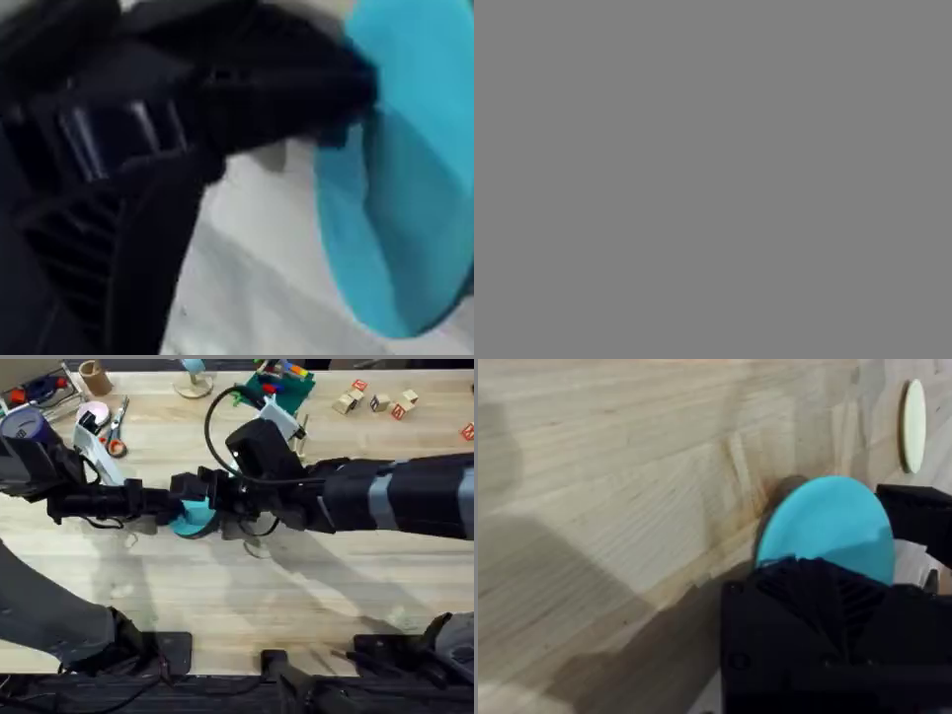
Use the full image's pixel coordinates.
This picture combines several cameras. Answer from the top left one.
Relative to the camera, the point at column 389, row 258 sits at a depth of 8.9 inches.
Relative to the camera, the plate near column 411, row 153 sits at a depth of 8.7 inches.
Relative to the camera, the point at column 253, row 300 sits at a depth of 13.8 inches.
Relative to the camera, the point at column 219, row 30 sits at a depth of 10.5 inches.
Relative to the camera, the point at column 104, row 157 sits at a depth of 9.4 inches.
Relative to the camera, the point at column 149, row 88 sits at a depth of 8.7 inches.
